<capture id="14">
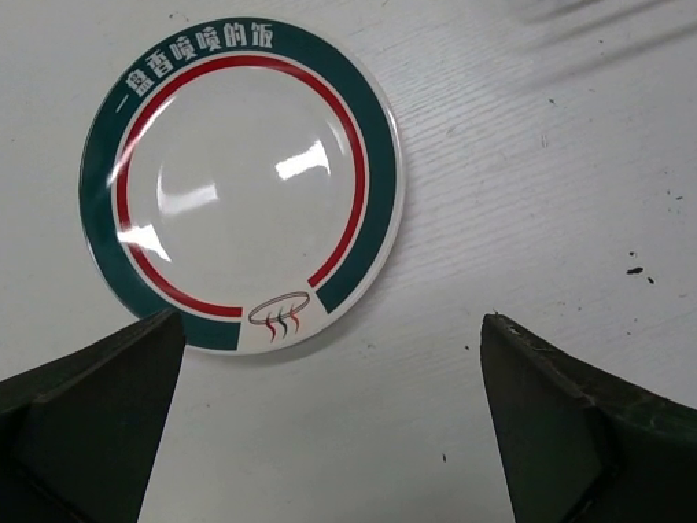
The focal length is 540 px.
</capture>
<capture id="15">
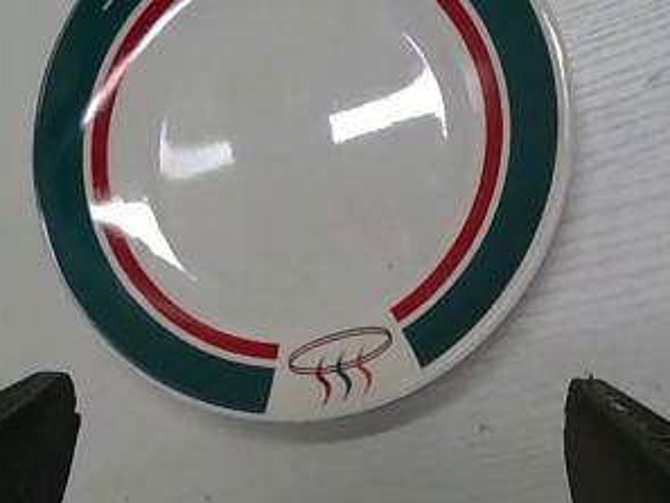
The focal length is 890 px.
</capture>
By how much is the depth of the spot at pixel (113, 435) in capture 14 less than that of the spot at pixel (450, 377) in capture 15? 18.0 cm
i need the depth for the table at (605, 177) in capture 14 about 27.8 cm
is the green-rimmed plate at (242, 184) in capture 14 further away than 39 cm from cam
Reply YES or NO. NO
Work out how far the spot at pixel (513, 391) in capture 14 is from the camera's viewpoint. about 11.9 cm
